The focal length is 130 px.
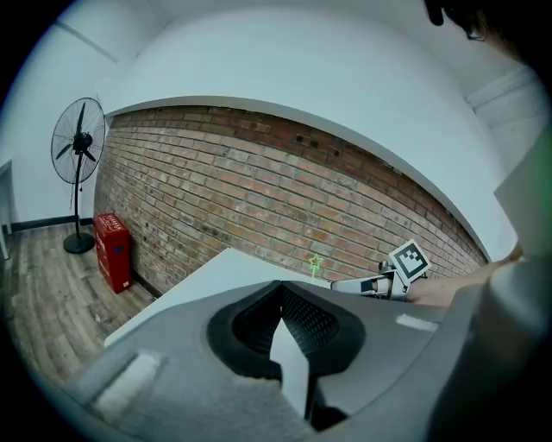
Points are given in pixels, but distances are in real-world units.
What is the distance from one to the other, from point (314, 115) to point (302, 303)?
597 millimetres

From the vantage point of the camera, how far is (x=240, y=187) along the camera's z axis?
61.4 centimetres

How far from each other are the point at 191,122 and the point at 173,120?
0.606ft

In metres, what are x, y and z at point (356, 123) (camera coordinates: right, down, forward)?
(0.321, -0.391, 0.407)

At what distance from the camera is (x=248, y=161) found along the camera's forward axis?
598mm

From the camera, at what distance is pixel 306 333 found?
0.219 ft

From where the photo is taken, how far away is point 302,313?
0.072 m

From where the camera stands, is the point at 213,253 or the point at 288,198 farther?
the point at 213,253

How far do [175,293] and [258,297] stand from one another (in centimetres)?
35.0

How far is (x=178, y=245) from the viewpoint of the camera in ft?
2.234

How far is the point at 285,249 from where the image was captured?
2.054 feet

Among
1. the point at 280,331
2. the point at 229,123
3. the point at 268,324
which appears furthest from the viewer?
the point at 229,123

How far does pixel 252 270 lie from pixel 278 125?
695mm

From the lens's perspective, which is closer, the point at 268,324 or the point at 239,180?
the point at 268,324

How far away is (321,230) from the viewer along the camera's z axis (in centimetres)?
60.4

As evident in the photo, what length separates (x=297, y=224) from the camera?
2.000 feet

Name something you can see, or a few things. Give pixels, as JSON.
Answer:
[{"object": "star", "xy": [315, 263]}]

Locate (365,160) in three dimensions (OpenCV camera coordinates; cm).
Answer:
(44.3, -30.0, 54.9)
